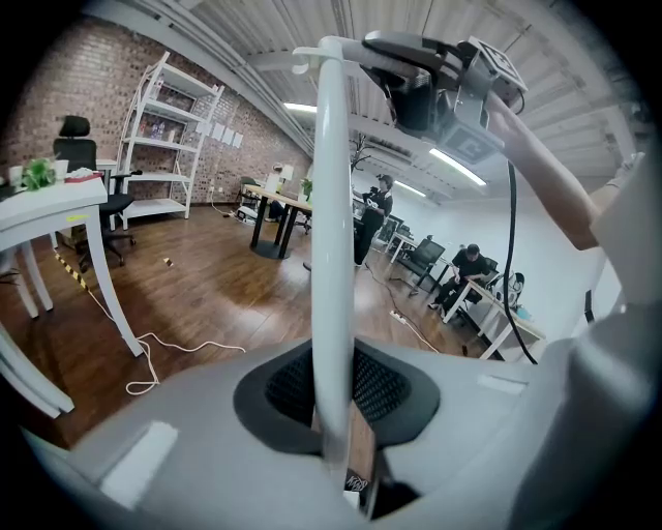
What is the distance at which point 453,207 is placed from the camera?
168.01 inches

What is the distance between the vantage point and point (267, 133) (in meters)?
3.252

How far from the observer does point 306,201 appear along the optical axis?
1.877 m

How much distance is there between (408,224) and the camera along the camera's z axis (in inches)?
206.04

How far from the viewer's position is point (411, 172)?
4511mm

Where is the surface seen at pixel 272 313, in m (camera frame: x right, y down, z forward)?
(-0.462, 0.409, 1.129)

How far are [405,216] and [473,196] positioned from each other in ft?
7.537

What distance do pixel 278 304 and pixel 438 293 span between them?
144.68 inches

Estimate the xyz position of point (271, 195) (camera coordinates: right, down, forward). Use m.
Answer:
(-0.624, -0.669, 1.477)

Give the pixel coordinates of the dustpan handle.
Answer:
[331, 259]

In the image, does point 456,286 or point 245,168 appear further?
point 245,168

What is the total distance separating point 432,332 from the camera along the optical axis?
1674 millimetres

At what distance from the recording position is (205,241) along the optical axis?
1.594 meters

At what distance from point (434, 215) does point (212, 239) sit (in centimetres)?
629.3

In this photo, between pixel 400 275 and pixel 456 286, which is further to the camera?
pixel 400 275

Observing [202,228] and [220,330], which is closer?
[220,330]

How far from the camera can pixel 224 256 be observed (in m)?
1.520

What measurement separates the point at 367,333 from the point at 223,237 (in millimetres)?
2121
